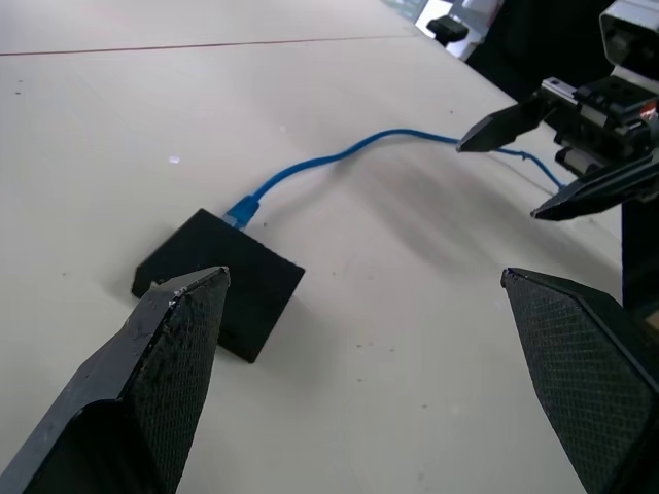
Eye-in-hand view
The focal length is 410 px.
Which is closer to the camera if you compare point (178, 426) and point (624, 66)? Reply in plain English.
That would be point (178, 426).

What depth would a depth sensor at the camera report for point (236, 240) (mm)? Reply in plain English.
Looks like 180 mm.

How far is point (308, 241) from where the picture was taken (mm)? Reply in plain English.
Looks like 222 mm.

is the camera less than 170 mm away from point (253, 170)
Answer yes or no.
no

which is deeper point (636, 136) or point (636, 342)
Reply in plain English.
Point (636, 136) is further.

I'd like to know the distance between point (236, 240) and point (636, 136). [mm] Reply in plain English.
I get 230 mm.

